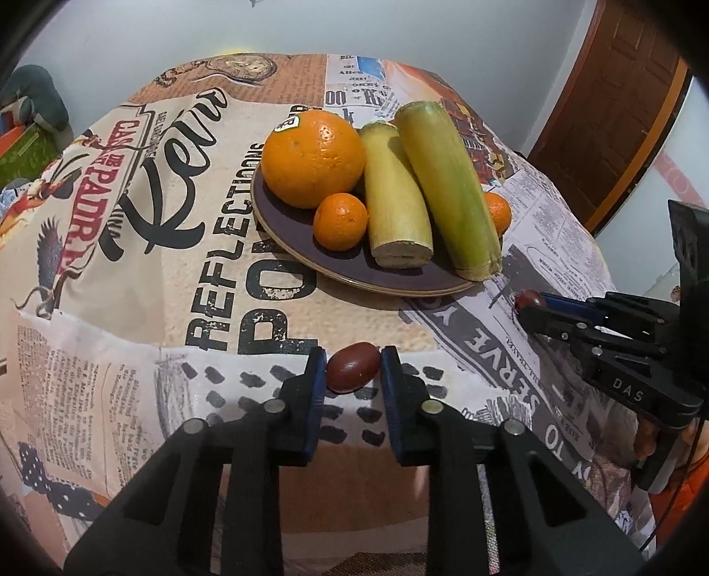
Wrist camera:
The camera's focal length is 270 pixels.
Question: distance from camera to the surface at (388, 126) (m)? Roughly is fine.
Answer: Maybe 0.18 m.

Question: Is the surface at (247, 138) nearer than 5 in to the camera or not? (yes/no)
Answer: No.

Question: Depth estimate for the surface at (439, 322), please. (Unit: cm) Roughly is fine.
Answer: Looks like 15 cm.

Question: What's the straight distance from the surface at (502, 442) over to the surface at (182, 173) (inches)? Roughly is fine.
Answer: Just about 11 in.

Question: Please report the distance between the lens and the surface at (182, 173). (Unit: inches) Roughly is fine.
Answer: The camera is 7 in from the surface at (182, 173).

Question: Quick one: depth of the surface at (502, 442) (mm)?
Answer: Maybe 61 mm.

